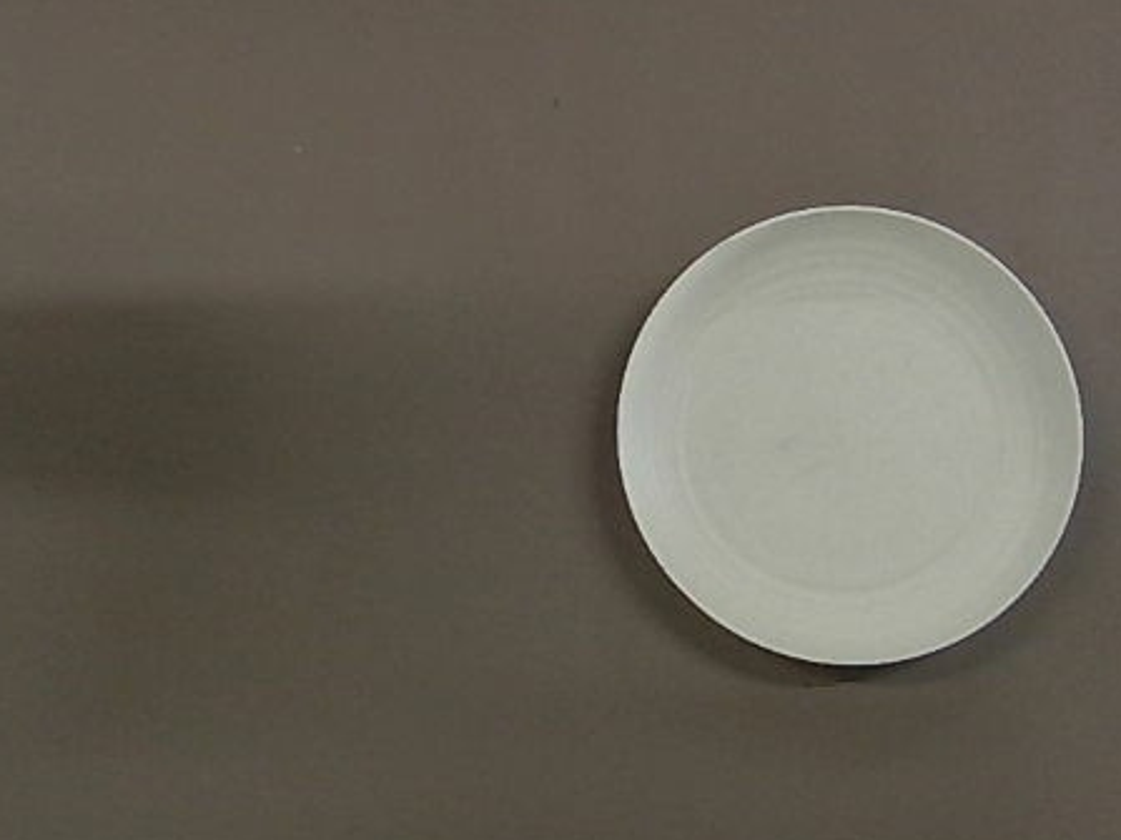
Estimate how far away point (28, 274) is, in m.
0.875
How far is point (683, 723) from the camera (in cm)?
84.7
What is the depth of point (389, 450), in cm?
85.8
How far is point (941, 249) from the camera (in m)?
0.849
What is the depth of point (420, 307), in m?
0.871
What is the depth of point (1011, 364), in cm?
85.2
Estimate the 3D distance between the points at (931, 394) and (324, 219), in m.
0.318
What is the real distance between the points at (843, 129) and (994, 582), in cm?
24.3
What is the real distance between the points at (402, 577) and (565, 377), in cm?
12.9
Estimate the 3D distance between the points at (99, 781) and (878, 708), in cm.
38.5
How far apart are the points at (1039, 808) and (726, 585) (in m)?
0.190
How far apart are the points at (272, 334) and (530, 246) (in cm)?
13.8
